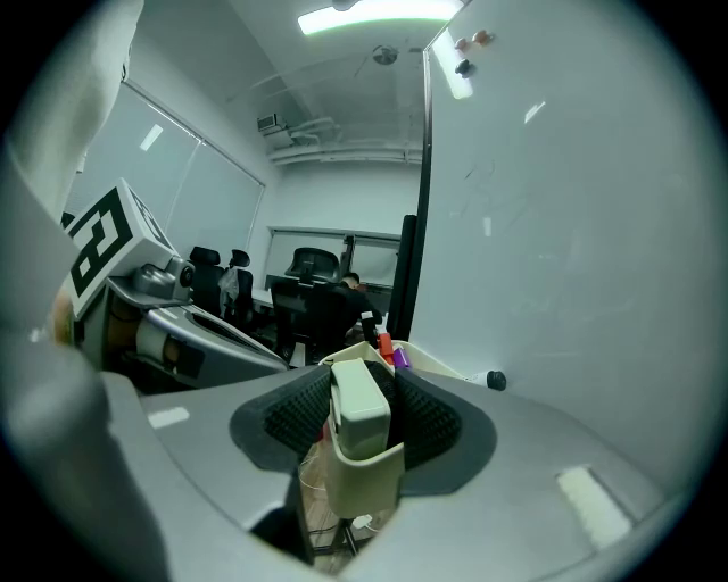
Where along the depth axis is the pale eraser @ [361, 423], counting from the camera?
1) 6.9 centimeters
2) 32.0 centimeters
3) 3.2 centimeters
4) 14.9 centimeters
1
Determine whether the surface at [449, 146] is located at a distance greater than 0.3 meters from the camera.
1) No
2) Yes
1
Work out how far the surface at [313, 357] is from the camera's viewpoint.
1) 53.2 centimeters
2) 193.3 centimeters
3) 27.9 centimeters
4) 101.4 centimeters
4
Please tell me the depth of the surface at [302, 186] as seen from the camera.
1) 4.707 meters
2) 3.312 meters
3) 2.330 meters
3
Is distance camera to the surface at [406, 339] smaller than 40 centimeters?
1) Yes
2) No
1
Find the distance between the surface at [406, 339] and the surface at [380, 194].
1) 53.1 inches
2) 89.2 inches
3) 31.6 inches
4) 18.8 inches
2
